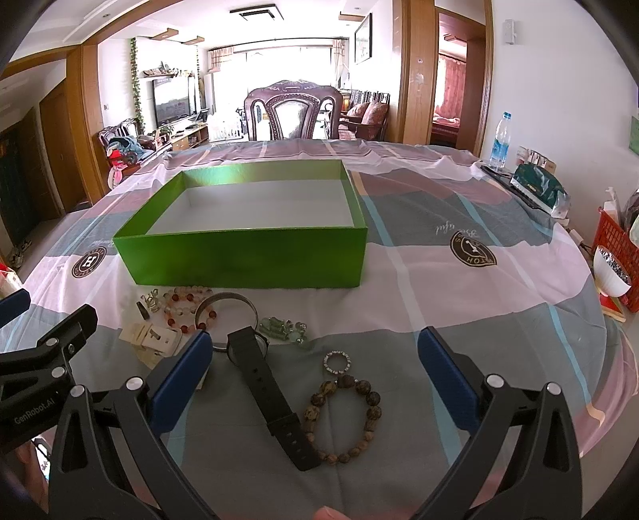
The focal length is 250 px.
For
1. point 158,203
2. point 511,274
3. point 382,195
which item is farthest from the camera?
point 382,195

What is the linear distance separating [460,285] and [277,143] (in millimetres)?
708

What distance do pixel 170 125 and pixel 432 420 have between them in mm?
4667

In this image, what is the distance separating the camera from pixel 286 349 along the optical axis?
20.0 centimetres

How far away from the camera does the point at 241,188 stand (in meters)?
0.387

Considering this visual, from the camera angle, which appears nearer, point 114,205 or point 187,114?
point 114,205

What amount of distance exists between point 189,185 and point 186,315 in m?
0.256

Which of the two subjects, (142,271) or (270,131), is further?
(270,131)

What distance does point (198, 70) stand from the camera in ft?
12.442

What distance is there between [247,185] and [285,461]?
37.9 cm

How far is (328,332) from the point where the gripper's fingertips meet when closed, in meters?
0.089

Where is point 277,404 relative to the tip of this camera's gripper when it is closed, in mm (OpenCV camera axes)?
(-25, 54, 5)

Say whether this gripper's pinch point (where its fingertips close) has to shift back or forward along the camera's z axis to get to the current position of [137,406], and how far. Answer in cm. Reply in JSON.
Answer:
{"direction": "back", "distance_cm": 8.1}

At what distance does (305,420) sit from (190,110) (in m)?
5.686

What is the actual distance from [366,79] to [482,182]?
375.7 centimetres

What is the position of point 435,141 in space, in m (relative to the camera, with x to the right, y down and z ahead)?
(1.989, -1.987, 3.414)

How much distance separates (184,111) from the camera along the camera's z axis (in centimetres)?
377.1

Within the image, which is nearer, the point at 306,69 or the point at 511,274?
the point at 511,274

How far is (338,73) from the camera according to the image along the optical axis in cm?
441.8

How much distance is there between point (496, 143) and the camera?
67.8cm

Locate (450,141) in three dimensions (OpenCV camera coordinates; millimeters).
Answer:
(2314, -2051, 3419)

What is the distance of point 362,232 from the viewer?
0.210 metres

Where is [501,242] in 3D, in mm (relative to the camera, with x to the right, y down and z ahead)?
(308, -30, 324)

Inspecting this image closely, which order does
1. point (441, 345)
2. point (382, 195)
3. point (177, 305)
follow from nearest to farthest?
1. point (441, 345)
2. point (177, 305)
3. point (382, 195)

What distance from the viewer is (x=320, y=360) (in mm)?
191

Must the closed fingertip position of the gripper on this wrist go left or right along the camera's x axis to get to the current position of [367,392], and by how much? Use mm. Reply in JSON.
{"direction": "right", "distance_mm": 38}

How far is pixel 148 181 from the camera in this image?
55.6 centimetres
